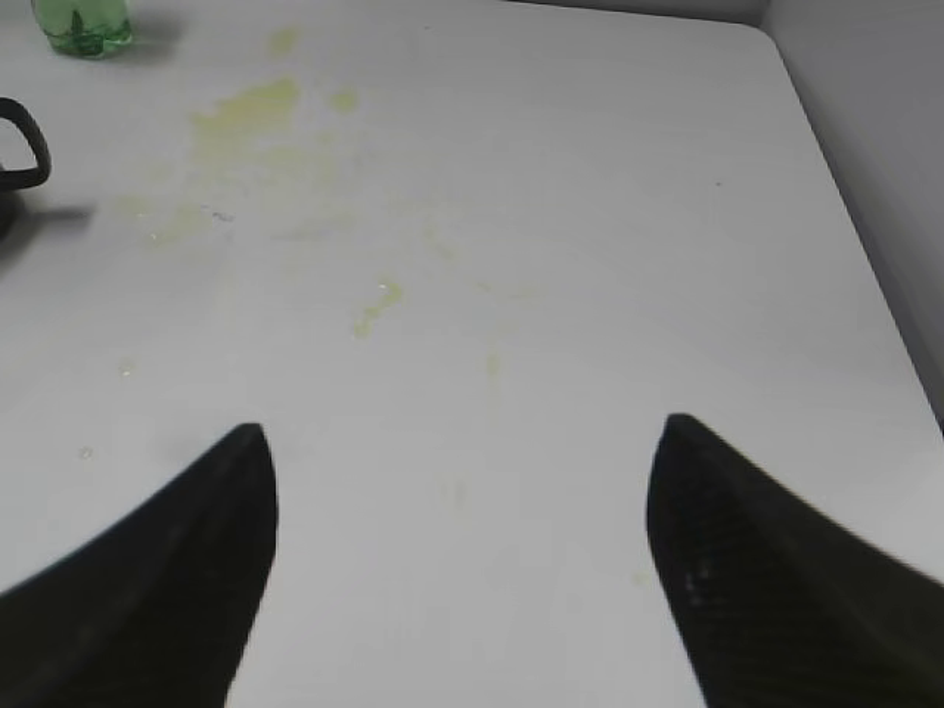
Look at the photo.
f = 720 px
lateral offset of the mug handle from the gripper fingers?
Answer:
left by 9.4 inches
If we only count the gripper's forward direction, how far is the mug handle from the fingertips?
Answer:
about 11.7 inches
